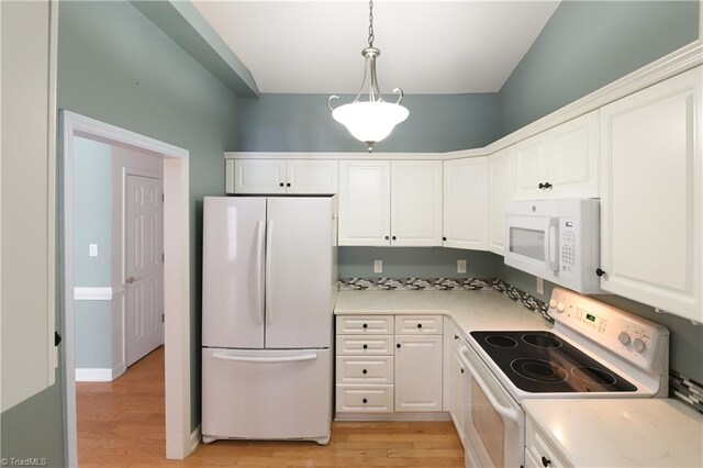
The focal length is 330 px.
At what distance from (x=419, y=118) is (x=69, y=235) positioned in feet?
9.14

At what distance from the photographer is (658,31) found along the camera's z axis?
4.51 feet

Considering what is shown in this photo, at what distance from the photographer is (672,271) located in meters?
1.03

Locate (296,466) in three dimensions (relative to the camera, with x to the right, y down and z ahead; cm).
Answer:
(-36, 152, 214)

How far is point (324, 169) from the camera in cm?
285

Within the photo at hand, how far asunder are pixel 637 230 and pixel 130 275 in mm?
4053

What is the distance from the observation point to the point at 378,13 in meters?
1.98

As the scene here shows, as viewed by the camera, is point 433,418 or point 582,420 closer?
point 582,420

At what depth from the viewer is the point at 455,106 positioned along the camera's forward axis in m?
3.14

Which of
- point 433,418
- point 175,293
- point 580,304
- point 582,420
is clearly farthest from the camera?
point 433,418

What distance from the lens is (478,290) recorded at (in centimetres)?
312

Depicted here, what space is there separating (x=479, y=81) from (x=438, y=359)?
2.39m

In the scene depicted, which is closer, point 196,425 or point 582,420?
point 582,420

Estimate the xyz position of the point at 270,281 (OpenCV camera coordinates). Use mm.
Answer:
(-553, 327, 2240)

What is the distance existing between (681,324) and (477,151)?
5.52 ft

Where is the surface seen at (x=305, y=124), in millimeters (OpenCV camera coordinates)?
(-439, -1053, 3152)

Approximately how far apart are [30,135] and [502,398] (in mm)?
1809

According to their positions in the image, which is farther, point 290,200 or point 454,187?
point 454,187

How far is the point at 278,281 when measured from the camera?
2291 mm

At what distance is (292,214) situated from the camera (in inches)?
90.0

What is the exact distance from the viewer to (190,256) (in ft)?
7.45

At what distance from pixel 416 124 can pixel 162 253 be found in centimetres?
332

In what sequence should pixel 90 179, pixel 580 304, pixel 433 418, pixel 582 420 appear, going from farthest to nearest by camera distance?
pixel 90 179, pixel 433 418, pixel 580 304, pixel 582 420
